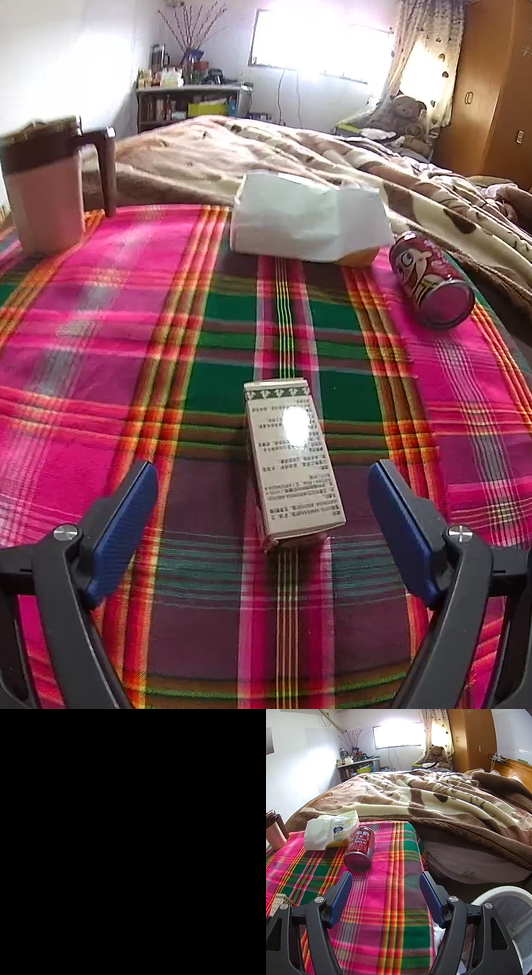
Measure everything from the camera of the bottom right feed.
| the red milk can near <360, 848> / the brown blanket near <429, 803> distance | 0.477 meters. |
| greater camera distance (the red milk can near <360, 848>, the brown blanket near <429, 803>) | The brown blanket. |
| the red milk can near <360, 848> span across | 0.047 meters. |
